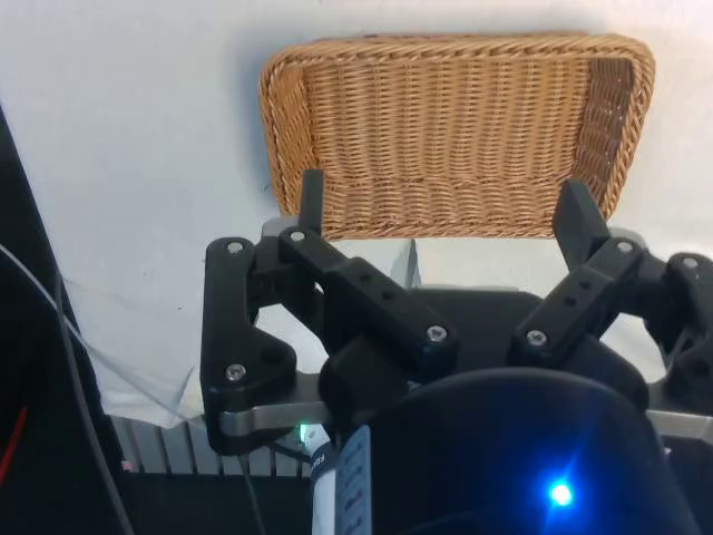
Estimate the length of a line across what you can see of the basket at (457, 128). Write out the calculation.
True span ≈ 29.5 cm
Edges: (267, 138), (640, 134)
Apparent span = √((640 - 267)² + (138 - 134)²) = 373 px
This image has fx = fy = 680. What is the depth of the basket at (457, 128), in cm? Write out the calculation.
Distance = focal length · true span / apparent span = 680 · 29.5 / 373 = 53.8 cm
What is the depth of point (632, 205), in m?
0.669
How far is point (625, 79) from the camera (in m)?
0.519
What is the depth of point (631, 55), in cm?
48.9
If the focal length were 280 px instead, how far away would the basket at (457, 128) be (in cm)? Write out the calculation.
Distance = focal length · true span / apparent span = 280 · 29.5 / 373 = 22.1 cm
